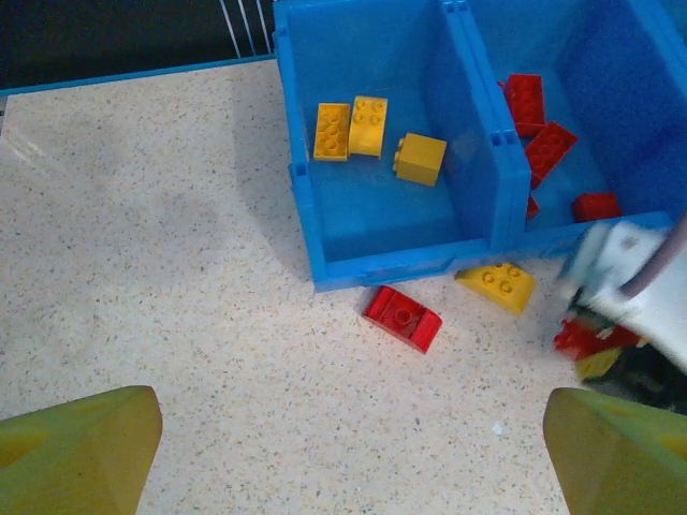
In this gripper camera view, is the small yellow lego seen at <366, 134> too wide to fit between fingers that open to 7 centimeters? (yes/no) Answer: no
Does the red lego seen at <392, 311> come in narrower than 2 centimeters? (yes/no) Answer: no
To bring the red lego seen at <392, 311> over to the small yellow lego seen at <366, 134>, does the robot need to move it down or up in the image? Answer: up
